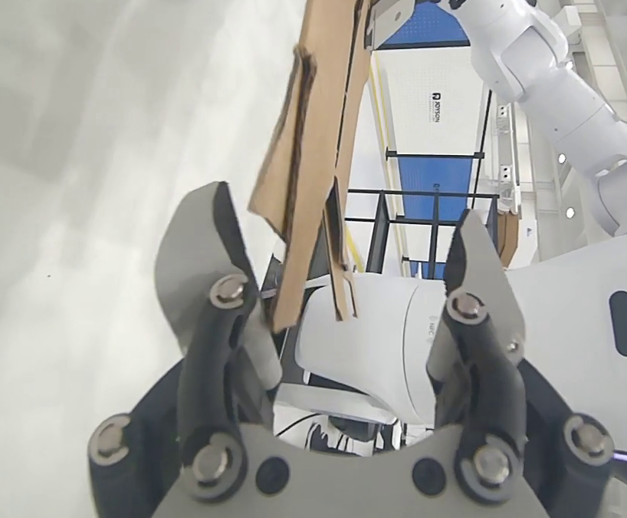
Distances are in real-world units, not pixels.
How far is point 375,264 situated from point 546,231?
386.6 centimetres

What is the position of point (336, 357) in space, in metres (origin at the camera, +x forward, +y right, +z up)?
(0.554, 0.035, -0.143)

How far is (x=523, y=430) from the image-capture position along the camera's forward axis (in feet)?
0.217

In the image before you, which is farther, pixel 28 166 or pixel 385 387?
pixel 385 387

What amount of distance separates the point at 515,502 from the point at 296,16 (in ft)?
1.750

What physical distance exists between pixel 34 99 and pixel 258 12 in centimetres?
26.6

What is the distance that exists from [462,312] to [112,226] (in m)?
0.224

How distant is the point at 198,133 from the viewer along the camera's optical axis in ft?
1.000

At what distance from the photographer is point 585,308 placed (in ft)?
1.261

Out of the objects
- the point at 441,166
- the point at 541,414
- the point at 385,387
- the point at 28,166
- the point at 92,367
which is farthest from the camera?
the point at 441,166

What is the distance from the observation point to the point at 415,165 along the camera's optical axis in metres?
3.776

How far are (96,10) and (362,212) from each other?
9.382 feet

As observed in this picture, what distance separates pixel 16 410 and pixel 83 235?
0.092 metres

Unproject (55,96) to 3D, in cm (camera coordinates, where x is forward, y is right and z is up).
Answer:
(19.0, -13.3, 8.3)

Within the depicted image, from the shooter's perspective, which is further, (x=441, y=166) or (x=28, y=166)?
(x=441, y=166)

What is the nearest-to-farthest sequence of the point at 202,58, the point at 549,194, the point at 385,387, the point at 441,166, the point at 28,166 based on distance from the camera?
the point at 28,166 → the point at 202,58 → the point at 385,387 → the point at 441,166 → the point at 549,194

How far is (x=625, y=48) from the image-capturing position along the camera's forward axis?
164.26 inches

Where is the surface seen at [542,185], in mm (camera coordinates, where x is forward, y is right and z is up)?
(4749, 3219, 1013)

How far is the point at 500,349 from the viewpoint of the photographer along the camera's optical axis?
80 millimetres

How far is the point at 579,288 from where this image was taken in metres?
0.400

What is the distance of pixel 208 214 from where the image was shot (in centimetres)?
10.5

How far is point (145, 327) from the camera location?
0.913ft

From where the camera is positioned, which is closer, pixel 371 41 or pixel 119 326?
pixel 371 41
